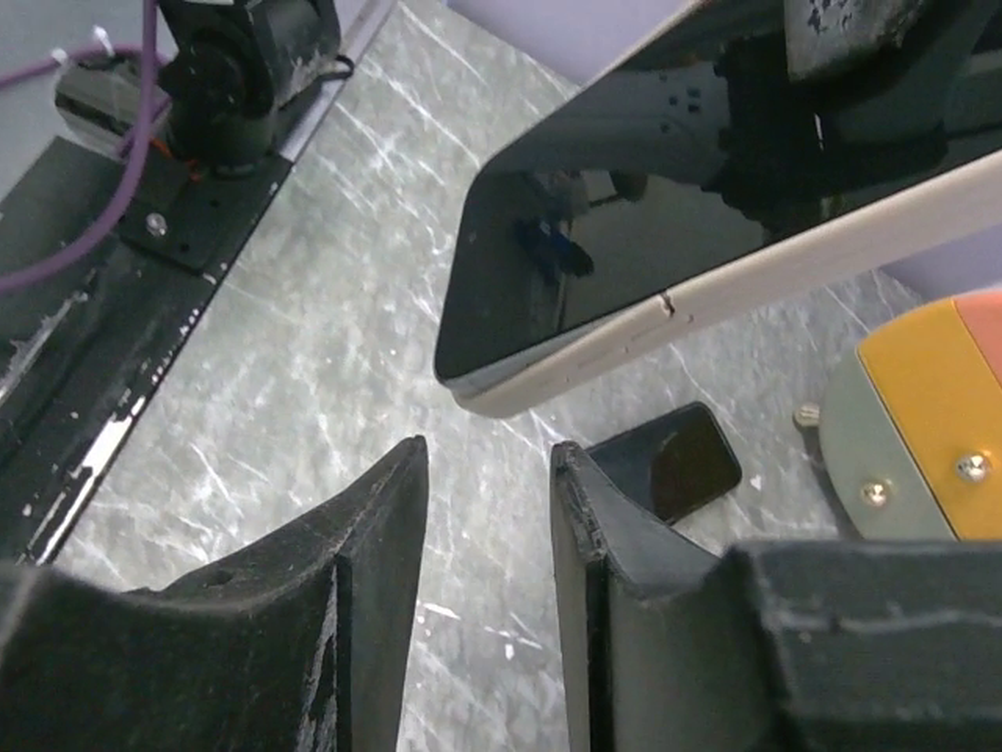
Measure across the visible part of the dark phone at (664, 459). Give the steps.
Actual span ≈ 7.5 cm
Edges: (646, 423), (691, 513)
Span in pixels = sqrt((691 - 646)^2 + (513 - 423)^2) = 101 px
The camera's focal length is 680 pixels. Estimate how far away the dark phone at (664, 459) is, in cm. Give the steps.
Distance from the camera = focal length * actual span / span in pixels = 680 * 7.5 / 101 = 50.5 cm
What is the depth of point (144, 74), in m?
0.374
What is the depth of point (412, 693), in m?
0.391
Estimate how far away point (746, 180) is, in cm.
10.8
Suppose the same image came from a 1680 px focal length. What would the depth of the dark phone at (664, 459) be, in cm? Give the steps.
Distance from the camera = focal length * actual span / span in pixels = 1680 * 7.5 / 101 = 124.8 cm
